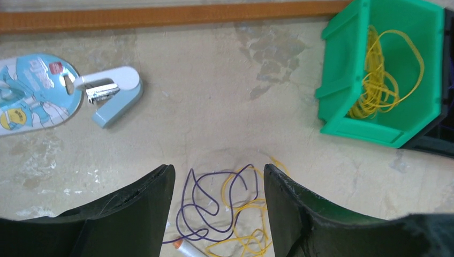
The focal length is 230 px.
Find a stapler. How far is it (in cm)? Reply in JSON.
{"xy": [112, 85], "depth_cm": 24.3}
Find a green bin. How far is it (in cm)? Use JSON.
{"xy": [411, 16], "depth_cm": 29.6}
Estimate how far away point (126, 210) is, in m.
0.08
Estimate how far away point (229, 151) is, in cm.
28.7
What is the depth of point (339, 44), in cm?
30.2
